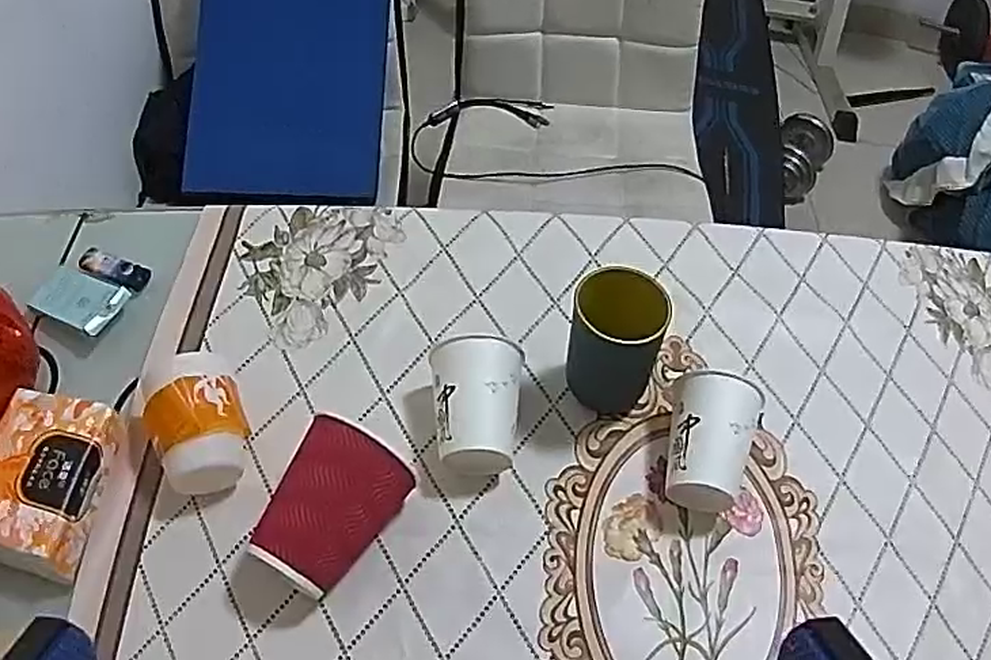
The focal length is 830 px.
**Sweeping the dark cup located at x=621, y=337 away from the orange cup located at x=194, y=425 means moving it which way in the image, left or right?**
Right

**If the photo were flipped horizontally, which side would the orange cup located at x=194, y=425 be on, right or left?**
Right

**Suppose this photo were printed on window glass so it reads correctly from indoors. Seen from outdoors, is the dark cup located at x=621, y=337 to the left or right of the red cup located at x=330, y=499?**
Left

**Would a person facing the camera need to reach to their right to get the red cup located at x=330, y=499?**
Yes

